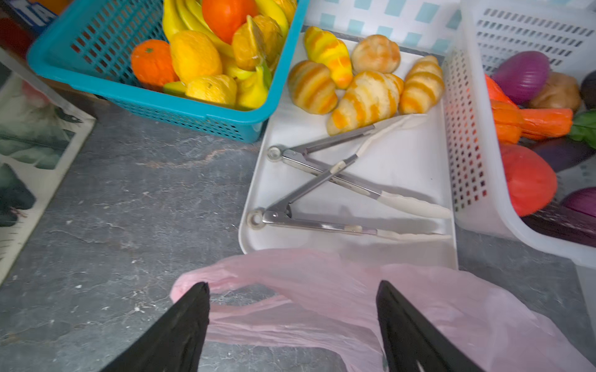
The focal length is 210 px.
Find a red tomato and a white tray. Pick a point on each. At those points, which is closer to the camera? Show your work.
Red tomato: pixel (529, 180), depth ~ 21.1 cm
White tray: pixel (403, 160), depth ~ 30.9 cm
Depths: 21.1 < 30.9
Closer to the camera: red tomato
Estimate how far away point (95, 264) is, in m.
0.24
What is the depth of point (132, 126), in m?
0.31
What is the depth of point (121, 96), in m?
0.20
